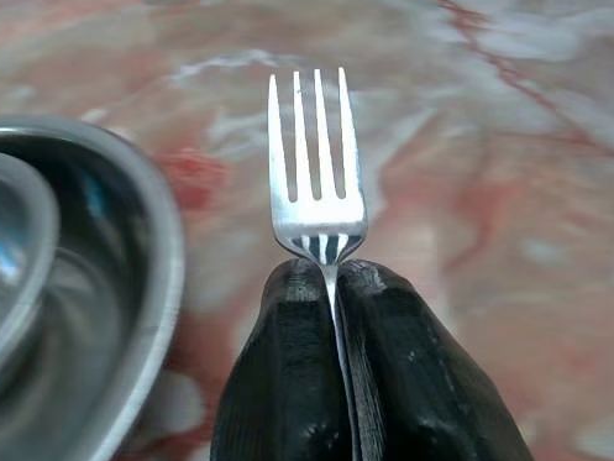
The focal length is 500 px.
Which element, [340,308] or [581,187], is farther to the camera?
[581,187]

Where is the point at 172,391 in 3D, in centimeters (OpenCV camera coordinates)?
(-4.1, 4.9, 14.8)

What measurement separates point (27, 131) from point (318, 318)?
151 millimetres

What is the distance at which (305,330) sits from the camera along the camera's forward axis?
6.9cm

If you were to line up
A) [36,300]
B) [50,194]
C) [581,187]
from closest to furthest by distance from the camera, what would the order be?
[36,300] < [50,194] < [581,187]

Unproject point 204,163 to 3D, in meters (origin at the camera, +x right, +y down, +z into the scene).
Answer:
(-0.047, -0.030, 0.224)

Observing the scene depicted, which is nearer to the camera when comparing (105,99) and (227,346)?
(227,346)

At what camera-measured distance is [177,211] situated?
0.143 meters

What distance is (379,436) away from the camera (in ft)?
0.206

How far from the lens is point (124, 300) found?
6.47 inches

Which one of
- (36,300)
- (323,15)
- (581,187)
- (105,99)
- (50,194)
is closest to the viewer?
(36,300)

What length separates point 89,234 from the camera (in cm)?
17.4

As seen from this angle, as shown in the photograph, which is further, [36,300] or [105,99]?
[105,99]

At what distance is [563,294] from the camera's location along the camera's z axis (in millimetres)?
164

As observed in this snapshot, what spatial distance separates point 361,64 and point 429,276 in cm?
14.7

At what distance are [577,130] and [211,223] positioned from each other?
0.536 feet

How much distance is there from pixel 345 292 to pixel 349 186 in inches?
1.79

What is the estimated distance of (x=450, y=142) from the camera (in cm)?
22.2

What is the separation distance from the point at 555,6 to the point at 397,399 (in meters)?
0.318

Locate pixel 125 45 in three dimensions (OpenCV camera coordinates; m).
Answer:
(-0.116, -0.119, 0.312)

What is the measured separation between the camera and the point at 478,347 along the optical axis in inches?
6.00

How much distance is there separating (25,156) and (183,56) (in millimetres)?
148

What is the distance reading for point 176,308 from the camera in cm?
12.0
